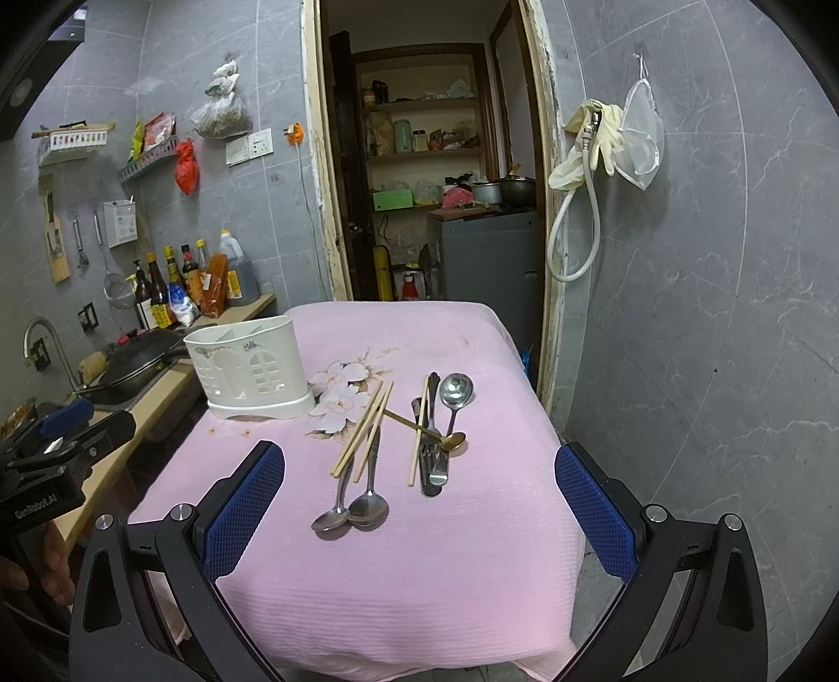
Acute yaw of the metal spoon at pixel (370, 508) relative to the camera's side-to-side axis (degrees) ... 81
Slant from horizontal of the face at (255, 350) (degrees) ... 85
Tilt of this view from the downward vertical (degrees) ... 63
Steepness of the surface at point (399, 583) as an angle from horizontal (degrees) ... 0
